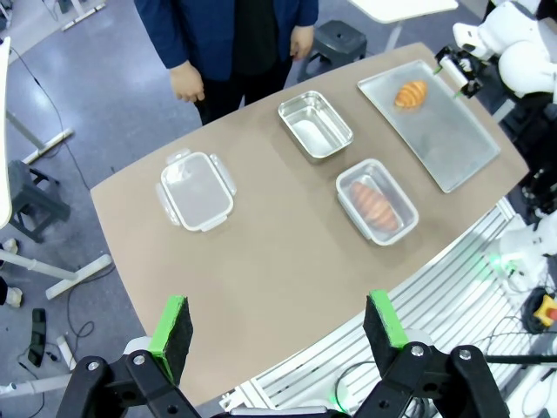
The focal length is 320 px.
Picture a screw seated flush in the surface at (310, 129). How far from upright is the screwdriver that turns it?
Approximately 1°
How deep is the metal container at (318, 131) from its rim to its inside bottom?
Approximately 0.052 meters
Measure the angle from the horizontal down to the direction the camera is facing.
Approximately 70°
